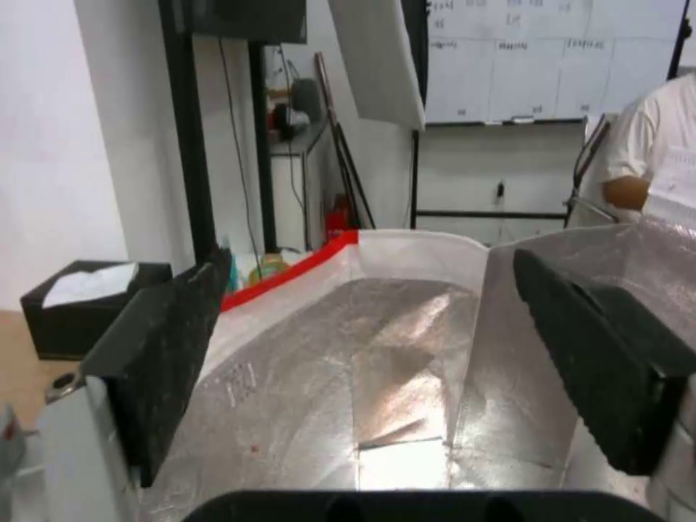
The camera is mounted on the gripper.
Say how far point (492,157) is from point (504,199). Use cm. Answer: 27.8 centimetres
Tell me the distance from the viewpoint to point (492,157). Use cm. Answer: 270.6 centimetres
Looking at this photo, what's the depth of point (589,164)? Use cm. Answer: 170.2 centimetres
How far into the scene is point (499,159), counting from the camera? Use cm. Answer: 270.6 centimetres
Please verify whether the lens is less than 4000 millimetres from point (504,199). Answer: yes
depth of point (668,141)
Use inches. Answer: 55.9 inches
